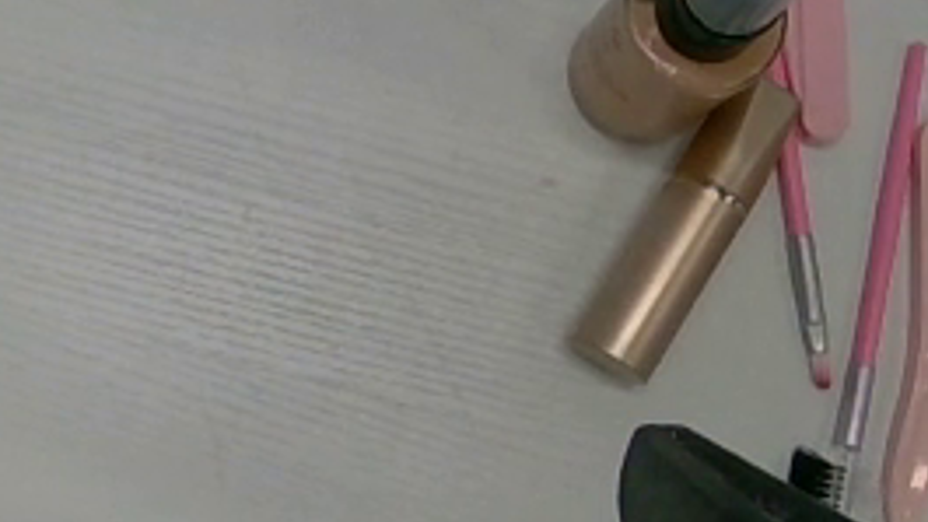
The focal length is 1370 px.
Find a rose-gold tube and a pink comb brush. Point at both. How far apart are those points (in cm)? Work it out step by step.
Rose-gold tube: at (646, 296), depth ≈ 32.0 cm
Pink comb brush: at (831, 464), depth ≈ 33.2 cm
Offset across the image ≈ 6.4 cm
Depth offset = 33.2 - 32.0 = 1.2 cm
Distance = sqrt(offset across the image^2 + depth offset^2) = sqrt(6.4^2 + 1.2^2) = 6.5 cm
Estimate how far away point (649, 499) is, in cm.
14.2
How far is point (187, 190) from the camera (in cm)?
33.7
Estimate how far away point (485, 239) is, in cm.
33.8
